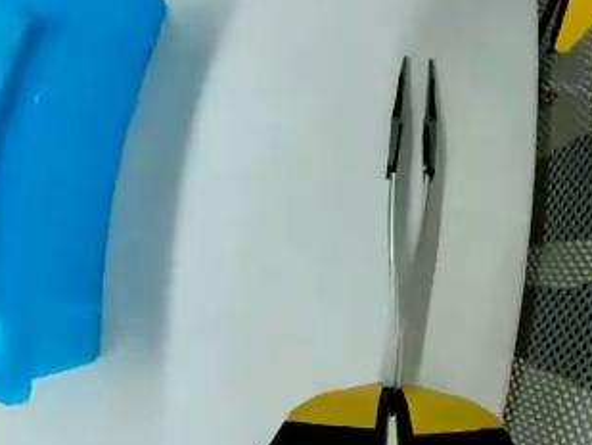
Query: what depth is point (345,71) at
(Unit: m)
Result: 0.144
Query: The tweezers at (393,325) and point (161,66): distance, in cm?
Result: 14.0
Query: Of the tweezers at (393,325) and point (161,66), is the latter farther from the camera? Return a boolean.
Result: True
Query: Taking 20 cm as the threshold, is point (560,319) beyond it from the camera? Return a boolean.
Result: False
